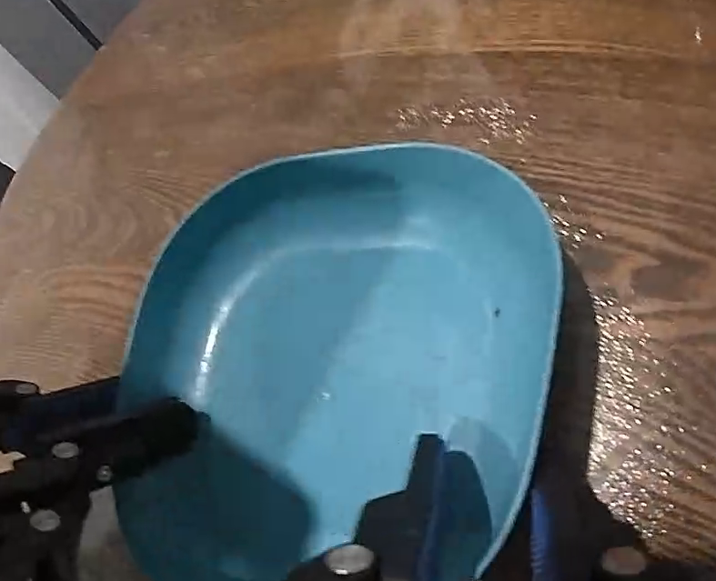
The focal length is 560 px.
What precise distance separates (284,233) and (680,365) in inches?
4.80

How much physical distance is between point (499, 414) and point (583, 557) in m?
0.052

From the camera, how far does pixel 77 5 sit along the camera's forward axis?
1074 millimetres

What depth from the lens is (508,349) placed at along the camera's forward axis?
5.15 inches

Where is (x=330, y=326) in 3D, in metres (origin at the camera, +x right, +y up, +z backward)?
(-0.008, -0.010, -0.161)

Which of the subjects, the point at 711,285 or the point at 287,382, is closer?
the point at 711,285

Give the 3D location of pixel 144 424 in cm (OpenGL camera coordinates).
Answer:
(-6.3, -3.7, -15.0)

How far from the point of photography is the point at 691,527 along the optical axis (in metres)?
0.102

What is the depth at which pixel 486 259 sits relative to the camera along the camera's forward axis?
142 millimetres

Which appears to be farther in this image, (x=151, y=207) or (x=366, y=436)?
(x=151, y=207)

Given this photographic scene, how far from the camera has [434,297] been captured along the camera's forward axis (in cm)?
14.8

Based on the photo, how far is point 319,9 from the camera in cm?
24.9

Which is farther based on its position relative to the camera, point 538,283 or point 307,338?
point 307,338

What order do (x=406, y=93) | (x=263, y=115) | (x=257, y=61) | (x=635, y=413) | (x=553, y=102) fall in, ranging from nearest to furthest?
1. (x=635, y=413)
2. (x=553, y=102)
3. (x=406, y=93)
4. (x=263, y=115)
5. (x=257, y=61)

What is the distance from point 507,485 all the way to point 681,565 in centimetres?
4.6

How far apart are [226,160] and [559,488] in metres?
0.185

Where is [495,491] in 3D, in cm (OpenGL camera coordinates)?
(2.9, -4.4, -11.4)

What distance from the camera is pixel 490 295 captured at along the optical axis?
0.139 meters

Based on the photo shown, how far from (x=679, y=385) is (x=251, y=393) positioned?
11.9 centimetres

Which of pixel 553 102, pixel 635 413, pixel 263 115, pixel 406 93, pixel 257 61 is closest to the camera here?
pixel 635 413

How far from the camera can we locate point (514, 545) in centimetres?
12.0

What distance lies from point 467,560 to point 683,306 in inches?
3.22

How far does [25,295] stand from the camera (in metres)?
0.268
